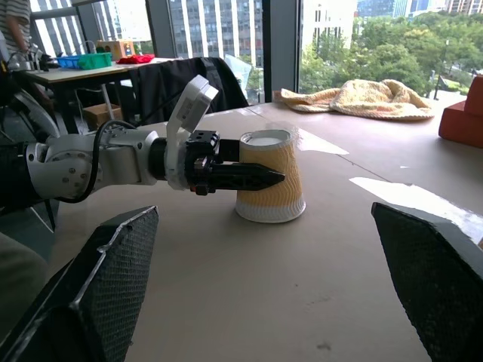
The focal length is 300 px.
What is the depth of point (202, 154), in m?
0.291
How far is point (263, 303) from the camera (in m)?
0.223
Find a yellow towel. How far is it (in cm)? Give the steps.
Pixel: (386, 99)
Edge pixels: (280, 94), (429, 101)
Size in the image = sqrt((429 - 280)^2 + (101 - 94)^2) = 149 px
Actual size ≈ 31.0 cm
Distance = focal length * actual size / size in the image = 300 * 31.0 / 149 = 62.4 cm
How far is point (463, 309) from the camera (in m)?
0.061
